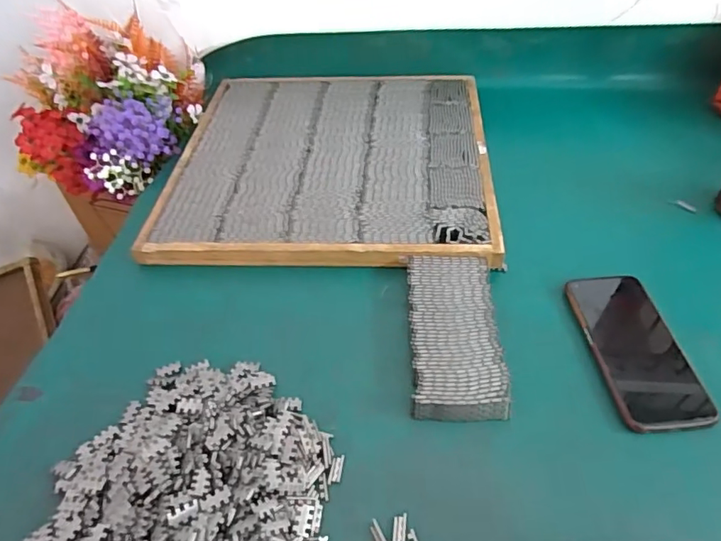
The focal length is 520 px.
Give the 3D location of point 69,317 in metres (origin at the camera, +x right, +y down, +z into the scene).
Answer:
(-0.294, 0.048, 0.529)

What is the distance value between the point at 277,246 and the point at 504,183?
11.09 inches

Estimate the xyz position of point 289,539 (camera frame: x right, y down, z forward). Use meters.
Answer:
(-0.050, 0.191, 0.373)

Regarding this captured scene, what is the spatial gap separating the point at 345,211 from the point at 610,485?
14.50 inches

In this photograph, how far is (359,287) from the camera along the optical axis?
0.56m

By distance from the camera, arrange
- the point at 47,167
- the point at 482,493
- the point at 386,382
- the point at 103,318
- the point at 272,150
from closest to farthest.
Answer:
1. the point at 482,493
2. the point at 386,382
3. the point at 103,318
4. the point at 272,150
5. the point at 47,167

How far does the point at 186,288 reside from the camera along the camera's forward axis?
576mm

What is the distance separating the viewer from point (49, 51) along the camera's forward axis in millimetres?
714

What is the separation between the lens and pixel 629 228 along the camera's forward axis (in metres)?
0.59

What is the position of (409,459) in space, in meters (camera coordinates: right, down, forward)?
(0.039, 0.152, 0.422)

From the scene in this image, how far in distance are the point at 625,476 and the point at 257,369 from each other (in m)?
0.32

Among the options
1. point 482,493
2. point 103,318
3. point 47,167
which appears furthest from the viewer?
point 47,167

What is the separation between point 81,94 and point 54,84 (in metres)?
0.04

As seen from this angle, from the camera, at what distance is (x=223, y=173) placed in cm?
65.5

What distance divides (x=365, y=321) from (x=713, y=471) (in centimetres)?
31.4

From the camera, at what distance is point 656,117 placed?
0.74 m

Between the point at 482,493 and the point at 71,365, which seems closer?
the point at 482,493

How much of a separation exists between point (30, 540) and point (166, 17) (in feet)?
2.27

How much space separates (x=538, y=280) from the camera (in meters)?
0.54

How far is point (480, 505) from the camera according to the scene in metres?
0.40

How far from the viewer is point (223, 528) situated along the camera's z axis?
0.37m

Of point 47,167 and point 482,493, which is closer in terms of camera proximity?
point 482,493

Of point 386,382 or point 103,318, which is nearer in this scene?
point 386,382
